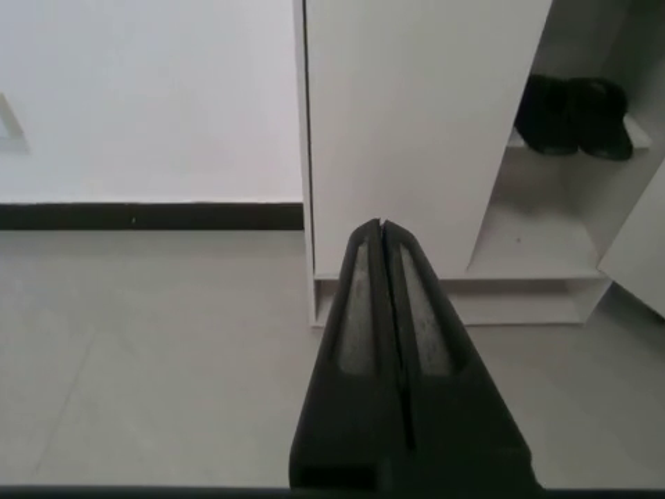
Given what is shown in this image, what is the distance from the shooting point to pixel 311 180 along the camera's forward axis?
57.6 cm

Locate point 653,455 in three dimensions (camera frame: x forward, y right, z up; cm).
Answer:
(67.6, 49.2, -31.6)

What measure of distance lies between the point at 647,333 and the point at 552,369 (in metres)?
0.22

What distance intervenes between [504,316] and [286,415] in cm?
42.4

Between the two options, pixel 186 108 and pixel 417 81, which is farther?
pixel 186 108

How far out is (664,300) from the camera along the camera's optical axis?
2.151 feet

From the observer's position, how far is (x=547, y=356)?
2.587 ft

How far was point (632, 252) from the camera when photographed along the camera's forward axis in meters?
0.67

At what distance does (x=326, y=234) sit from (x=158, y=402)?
38.4 centimetres

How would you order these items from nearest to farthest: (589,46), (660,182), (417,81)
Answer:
(417,81)
(660,182)
(589,46)

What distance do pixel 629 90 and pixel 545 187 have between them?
0.23 m

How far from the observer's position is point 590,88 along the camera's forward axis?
669mm

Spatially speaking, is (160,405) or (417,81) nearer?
(417,81)

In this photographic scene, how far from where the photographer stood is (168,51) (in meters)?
0.74

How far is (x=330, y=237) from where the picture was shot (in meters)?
0.65

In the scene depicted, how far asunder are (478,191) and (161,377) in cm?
57.9

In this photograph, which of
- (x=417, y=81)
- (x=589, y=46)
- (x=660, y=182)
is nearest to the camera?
(x=417, y=81)

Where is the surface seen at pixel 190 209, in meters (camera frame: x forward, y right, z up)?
(0.953, -0.294, 0.082)

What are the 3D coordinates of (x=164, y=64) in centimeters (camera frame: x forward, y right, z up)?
(75.8, -27.7, 30.5)

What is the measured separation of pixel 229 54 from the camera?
746 mm

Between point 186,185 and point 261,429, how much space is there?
0.50 metres

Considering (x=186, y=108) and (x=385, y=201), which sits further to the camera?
(x=186, y=108)

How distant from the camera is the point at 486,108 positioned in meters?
0.52
